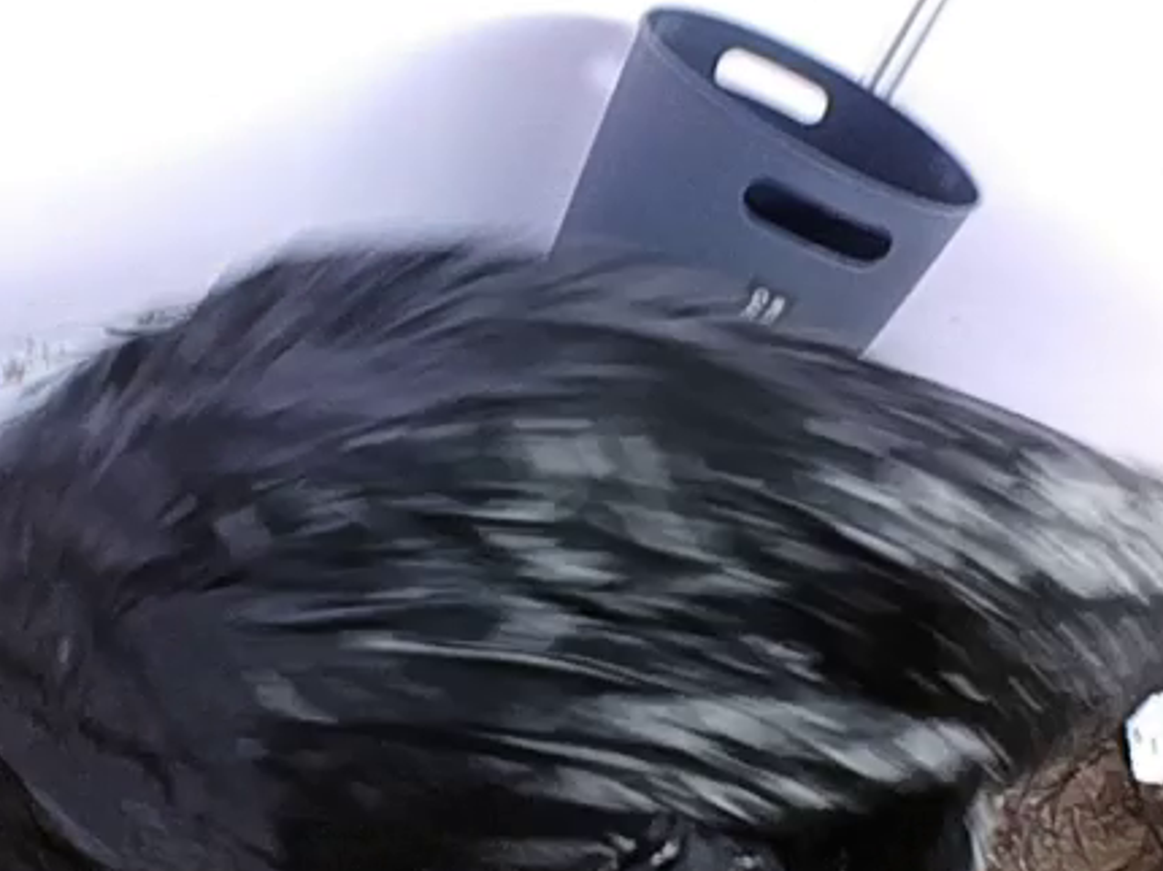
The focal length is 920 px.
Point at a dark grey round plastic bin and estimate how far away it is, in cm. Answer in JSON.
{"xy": [823, 212], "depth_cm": 43.2}
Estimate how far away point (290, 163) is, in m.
0.548
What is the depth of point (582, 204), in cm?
50.3
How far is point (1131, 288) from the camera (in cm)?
76.6
